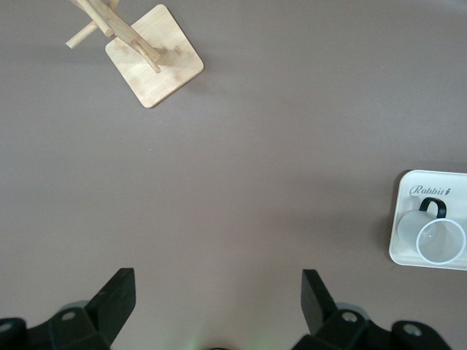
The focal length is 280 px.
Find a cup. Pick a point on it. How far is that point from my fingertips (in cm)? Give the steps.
Where the fingertips would meet: pixel (218, 284), depth ≈ 16.4 cm
Cup: pixel (436, 237), depth ≈ 60.7 cm
Forward = object depth - fingertip depth = 60.7 - 16.4 = 44.3 cm
Right of the fingertips ≈ 44.5 cm
Down from the fingertips ≈ 6.6 cm
Straight-line distance = √(forward² + right² + down²) = √(44.3² + 44.5² + 6.6²) = 63.1 cm
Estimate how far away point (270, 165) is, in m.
0.64
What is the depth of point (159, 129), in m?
0.64
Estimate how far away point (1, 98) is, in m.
0.64
